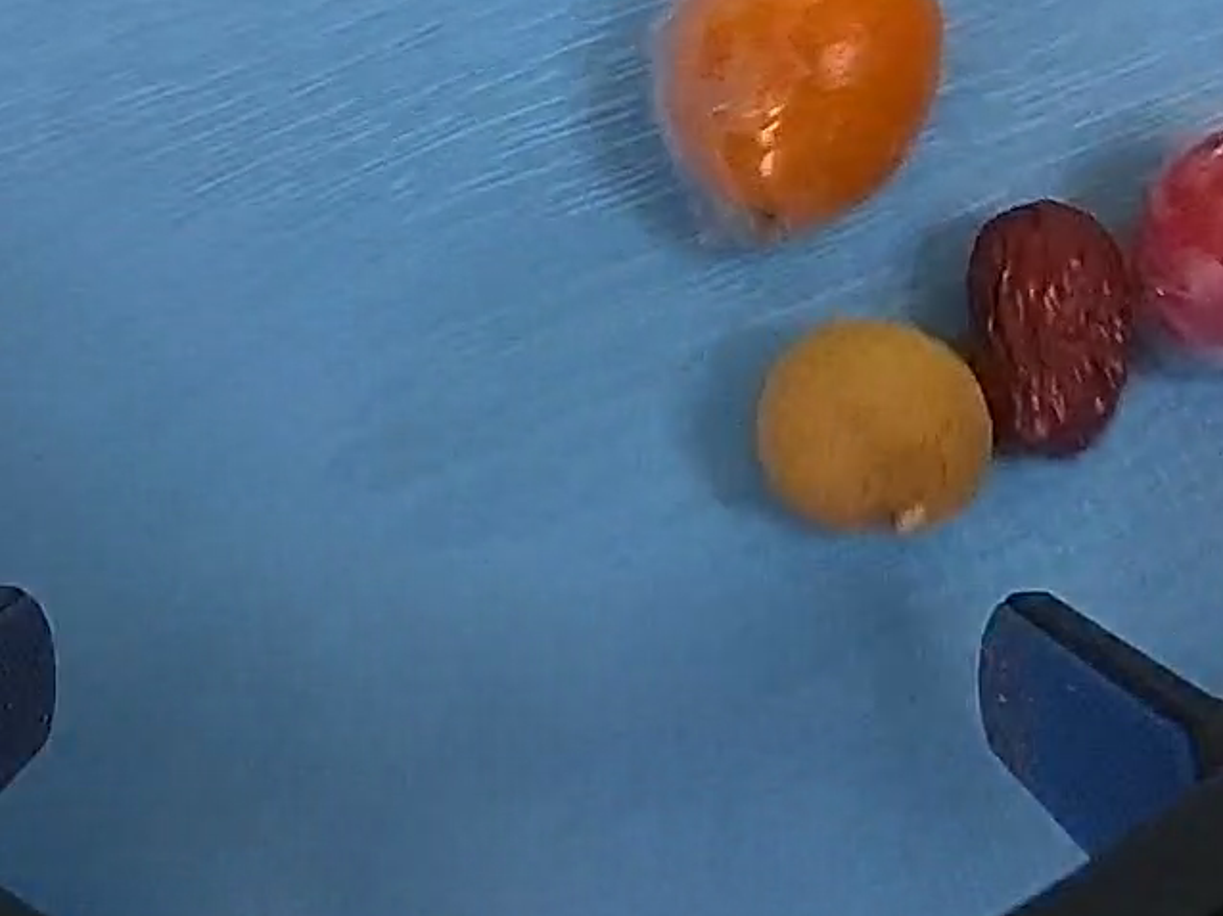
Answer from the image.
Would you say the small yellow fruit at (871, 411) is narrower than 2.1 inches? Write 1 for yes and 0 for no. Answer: 1
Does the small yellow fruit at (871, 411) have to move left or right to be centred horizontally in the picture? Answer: left
